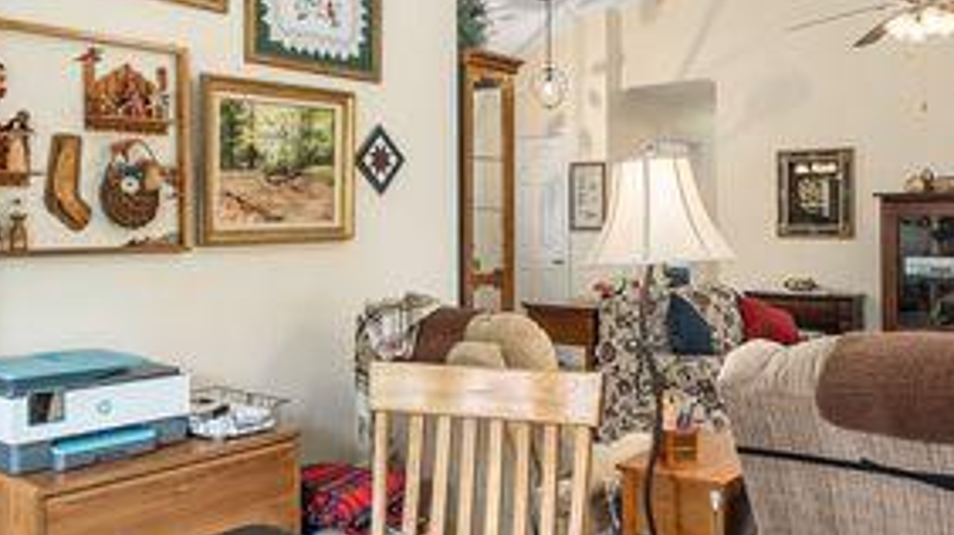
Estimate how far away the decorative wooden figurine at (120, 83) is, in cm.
290.6
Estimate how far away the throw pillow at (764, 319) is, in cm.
521.9
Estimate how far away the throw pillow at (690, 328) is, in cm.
468.0
